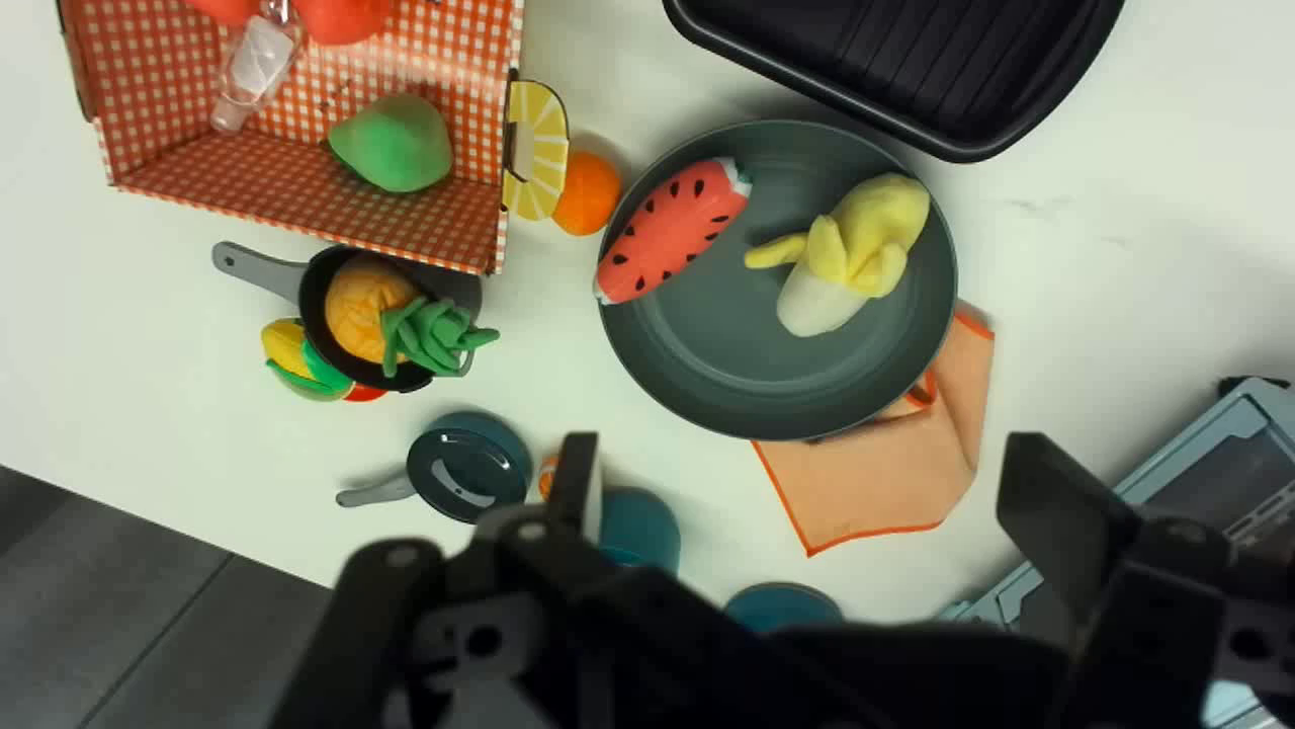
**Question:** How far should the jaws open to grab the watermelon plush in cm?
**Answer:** 5.2

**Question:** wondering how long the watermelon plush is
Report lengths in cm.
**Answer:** 12.5

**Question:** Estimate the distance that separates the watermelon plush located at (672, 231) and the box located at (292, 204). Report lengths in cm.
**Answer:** 25.5

